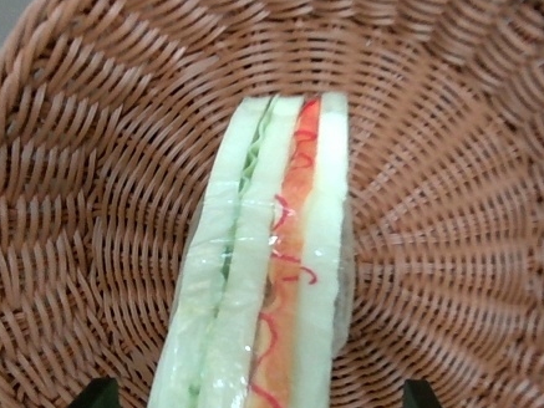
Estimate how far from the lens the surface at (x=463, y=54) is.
8.2 inches

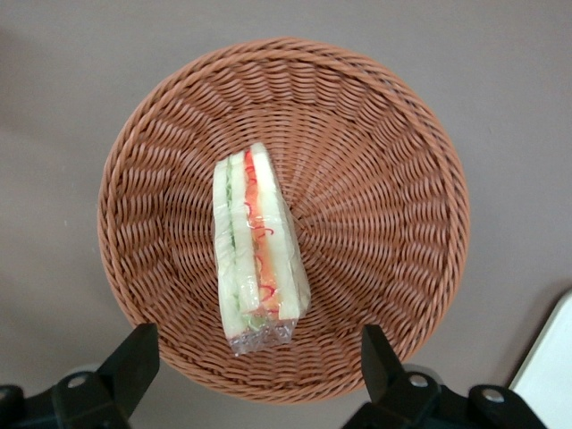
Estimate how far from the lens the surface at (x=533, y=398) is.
13.6 inches

